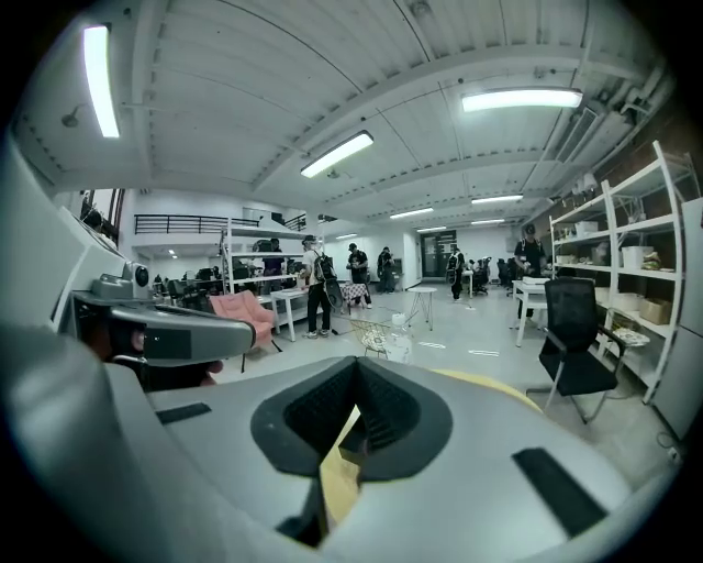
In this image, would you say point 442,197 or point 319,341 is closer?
point 319,341

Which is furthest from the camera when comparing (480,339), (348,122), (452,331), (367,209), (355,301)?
(367,209)

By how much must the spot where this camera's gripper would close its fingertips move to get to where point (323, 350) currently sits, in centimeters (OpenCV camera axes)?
(-46.1, 102.3, 217.1)

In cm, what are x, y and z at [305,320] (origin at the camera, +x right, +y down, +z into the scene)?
(-109.2, 96.9, 350.0)

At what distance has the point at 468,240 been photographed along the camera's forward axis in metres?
5.184

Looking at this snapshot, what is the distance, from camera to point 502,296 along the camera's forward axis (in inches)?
152.64

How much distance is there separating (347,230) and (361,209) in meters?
1.108

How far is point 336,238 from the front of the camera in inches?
248.13

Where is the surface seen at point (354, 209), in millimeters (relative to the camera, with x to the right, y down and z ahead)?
(-42, -2156, 5108)

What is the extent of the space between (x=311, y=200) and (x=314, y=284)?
8.802ft

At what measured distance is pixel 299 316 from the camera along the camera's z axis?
3413 millimetres

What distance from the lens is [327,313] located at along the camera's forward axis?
2.780 meters

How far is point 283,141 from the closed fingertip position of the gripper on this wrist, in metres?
2.696

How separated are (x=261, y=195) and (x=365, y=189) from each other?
2366mm

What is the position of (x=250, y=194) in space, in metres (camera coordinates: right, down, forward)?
(-2.247, -1.773, 3.005)

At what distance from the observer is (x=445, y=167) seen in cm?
249.8

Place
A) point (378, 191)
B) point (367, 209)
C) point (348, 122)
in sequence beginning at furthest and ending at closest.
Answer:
point (367, 209)
point (378, 191)
point (348, 122)

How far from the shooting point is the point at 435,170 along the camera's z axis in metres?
2.620

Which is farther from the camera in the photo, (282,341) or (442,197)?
(442,197)

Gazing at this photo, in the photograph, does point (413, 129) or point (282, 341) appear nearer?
point (413, 129)

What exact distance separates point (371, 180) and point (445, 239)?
3.585m

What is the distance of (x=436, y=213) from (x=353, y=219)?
9.260ft

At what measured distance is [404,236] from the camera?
18.510 ft

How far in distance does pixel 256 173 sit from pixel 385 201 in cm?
335.7

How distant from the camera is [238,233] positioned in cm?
260.6

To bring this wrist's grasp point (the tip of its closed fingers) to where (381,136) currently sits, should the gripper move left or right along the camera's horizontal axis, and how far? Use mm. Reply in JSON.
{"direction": "right", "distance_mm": 381}

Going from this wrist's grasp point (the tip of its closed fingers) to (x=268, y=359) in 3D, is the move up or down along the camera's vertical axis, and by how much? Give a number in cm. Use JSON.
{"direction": "down", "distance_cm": 109.2}
